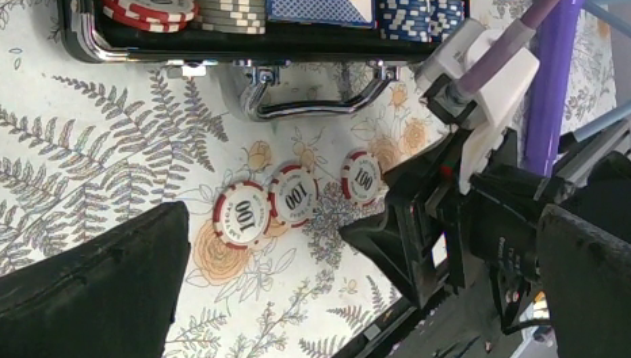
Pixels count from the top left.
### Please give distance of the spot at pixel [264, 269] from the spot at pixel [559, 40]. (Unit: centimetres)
39.4cm

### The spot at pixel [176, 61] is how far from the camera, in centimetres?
27.9cm

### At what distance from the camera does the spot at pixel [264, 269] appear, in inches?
14.5in

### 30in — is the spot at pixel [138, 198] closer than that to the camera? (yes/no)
yes

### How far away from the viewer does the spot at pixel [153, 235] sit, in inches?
5.1in

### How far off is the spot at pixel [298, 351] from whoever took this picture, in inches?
15.4in

